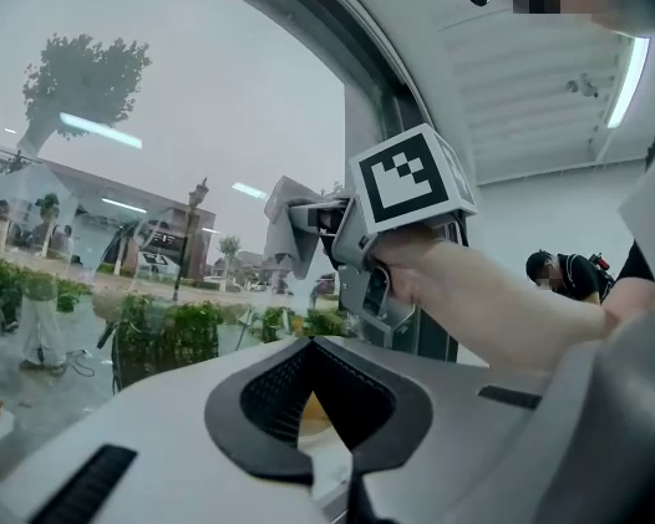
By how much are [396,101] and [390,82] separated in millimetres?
144

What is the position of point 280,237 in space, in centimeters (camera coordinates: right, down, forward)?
(-5.8, -3.1, 22.7)

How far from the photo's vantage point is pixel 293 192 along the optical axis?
0.781ft

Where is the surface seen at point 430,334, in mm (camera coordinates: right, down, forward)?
(426, 301, 719)

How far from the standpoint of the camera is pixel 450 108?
1066 millimetres

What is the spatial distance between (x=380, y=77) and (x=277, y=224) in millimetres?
1370

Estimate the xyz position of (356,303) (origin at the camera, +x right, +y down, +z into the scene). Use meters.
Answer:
(0.027, 0.038, 0.175)

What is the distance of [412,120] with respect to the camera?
0.894 m

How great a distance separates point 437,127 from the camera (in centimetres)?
122.3

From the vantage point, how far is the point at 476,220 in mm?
1406

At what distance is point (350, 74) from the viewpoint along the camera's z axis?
827 millimetres

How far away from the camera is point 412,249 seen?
14.6 centimetres

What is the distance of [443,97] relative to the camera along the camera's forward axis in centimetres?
98.9

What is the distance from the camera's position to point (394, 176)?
0.119 m
